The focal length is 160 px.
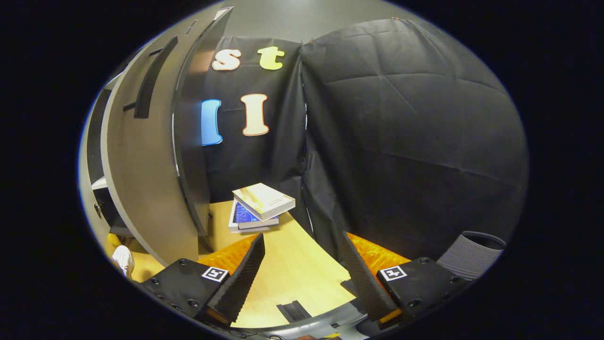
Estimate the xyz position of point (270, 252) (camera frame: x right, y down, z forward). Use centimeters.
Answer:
(-11.1, 31.1, 45.0)

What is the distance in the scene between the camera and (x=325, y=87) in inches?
27.24

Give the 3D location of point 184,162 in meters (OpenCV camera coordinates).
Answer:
(-0.296, -0.030, 0.292)

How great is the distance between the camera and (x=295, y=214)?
1.04 metres

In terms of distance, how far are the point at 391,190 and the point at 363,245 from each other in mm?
519

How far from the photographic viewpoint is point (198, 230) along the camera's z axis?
1.107 ft

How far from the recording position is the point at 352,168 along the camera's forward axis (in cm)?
69.2

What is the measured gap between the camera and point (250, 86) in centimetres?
73.8

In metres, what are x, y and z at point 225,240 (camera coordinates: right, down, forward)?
(-0.301, 0.301, 0.484)

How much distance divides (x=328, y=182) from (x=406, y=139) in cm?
57.0

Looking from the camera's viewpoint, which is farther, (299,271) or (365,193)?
(365,193)

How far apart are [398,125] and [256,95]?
784 millimetres

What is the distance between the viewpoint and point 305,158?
1.02 m

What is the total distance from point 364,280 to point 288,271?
41.0cm

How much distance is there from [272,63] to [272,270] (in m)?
1.27

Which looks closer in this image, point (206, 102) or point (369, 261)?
point (369, 261)

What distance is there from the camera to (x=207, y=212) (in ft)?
1.55

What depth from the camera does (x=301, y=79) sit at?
2.867 feet

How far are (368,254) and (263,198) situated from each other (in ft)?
1.93

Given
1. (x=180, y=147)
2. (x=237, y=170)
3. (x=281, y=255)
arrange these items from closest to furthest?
(x=180, y=147) → (x=281, y=255) → (x=237, y=170)

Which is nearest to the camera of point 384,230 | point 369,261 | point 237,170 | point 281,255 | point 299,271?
point 369,261

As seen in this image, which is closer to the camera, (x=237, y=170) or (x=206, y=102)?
(x=206, y=102)

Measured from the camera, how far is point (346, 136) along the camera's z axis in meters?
0.68
